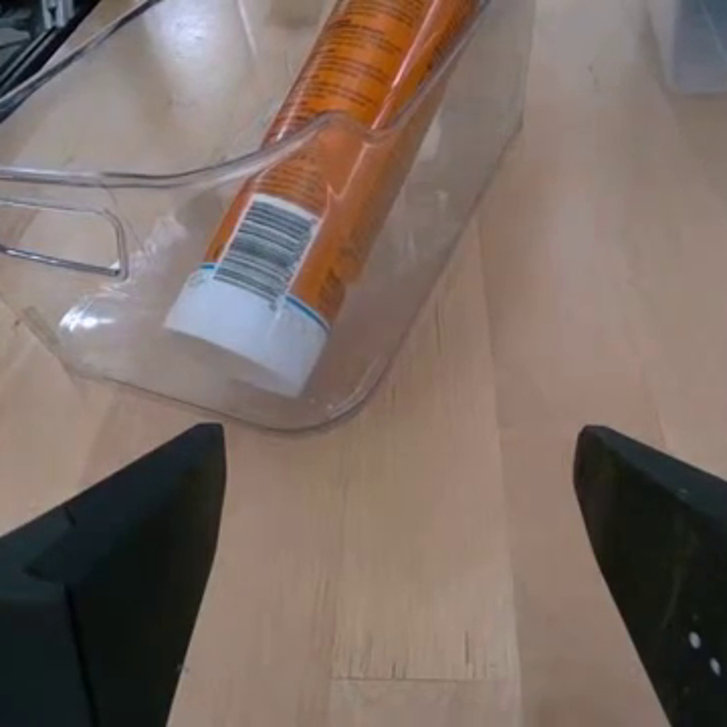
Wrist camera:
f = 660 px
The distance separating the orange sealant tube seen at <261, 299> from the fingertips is 93 millimetres.
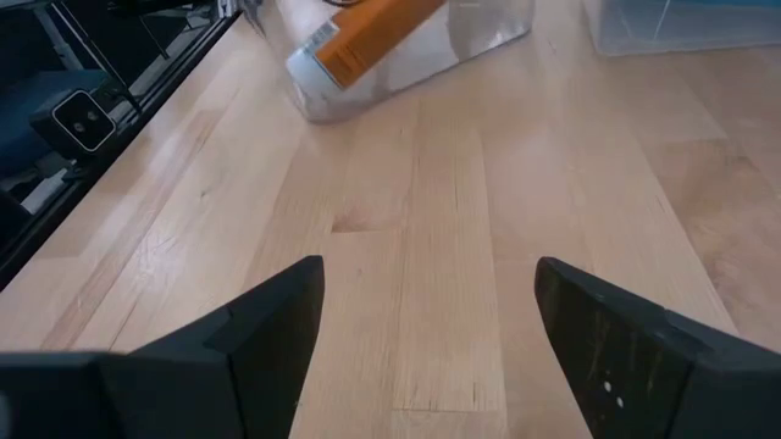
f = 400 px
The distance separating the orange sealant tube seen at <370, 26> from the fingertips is 234 millimetres.
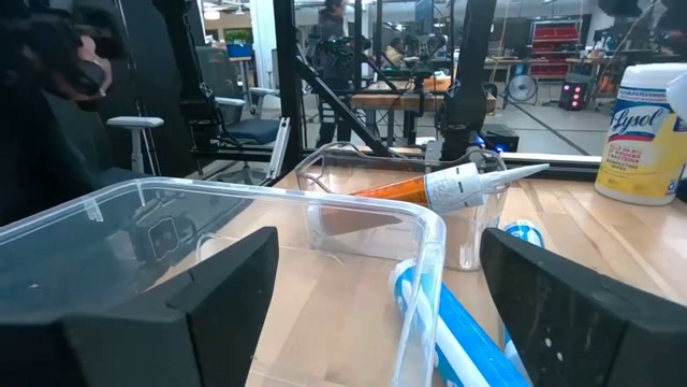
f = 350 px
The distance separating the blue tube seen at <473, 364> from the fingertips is 183 millimetres.
